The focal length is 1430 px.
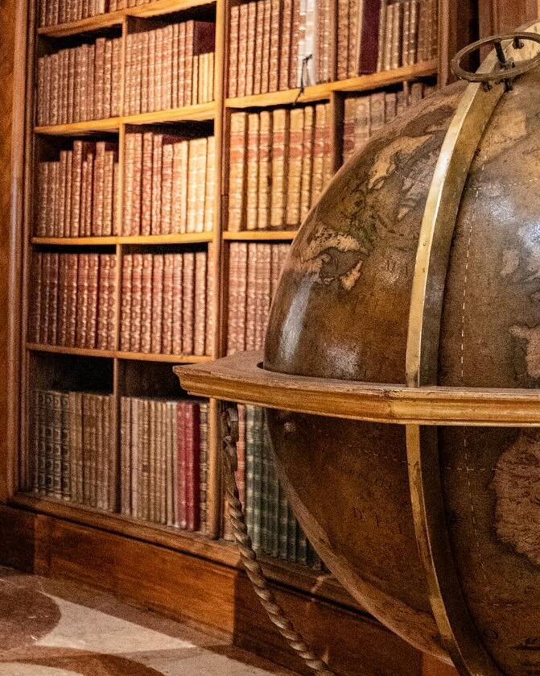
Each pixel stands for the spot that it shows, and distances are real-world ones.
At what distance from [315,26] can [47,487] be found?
2.17 m

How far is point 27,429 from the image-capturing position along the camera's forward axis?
5.48 meters

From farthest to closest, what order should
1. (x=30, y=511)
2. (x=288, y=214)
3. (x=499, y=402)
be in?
(x=30, y=511)
(x=288, y=214)
(x=499, y=402)

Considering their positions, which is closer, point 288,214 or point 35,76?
point 288,214

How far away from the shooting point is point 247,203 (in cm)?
439

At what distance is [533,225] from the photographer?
5.19 ft

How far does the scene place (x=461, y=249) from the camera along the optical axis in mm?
1605

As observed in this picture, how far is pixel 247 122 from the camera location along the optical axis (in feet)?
14.5

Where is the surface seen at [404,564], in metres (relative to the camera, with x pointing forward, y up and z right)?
(1.66, -0.26, 0.15)

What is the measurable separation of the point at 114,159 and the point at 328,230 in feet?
11.3

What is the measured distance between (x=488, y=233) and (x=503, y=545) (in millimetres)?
345

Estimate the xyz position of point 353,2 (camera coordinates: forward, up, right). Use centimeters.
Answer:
(398, 95, 24)

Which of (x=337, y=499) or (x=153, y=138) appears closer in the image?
(x=337, y=499)

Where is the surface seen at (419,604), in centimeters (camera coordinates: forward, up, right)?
(167, -31, 17)

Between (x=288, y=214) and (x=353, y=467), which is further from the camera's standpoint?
(x=288, y=214)

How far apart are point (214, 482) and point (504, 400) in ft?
10.3

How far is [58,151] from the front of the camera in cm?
558

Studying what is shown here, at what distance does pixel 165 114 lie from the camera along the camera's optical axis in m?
4.80

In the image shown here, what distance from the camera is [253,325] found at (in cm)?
436

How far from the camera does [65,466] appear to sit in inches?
210

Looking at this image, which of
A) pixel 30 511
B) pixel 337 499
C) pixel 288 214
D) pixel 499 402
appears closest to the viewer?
pixel 499 402

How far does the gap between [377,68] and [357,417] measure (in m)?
2.47

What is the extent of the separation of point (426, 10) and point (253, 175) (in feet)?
2.95
